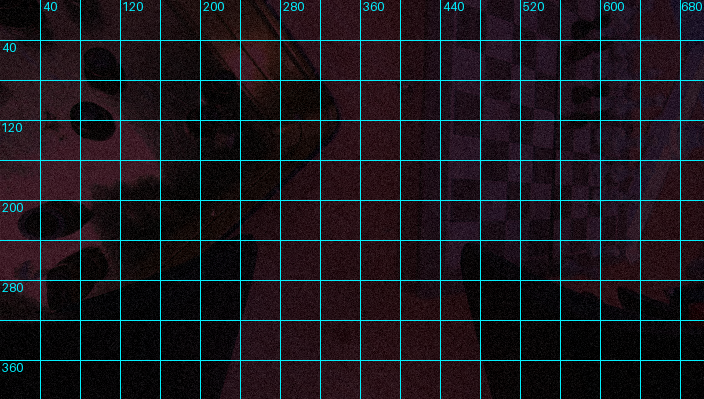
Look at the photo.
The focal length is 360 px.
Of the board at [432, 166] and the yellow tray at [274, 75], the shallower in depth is the yellow tray.
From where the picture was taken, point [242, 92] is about 198 mm away.
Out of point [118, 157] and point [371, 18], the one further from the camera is point [371, 18].
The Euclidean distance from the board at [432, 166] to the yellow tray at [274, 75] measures 115 mm.
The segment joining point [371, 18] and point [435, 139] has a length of 92 mm.
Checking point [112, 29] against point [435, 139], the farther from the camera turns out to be point [435, 139].
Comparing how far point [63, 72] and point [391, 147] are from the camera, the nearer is point [63, 72].
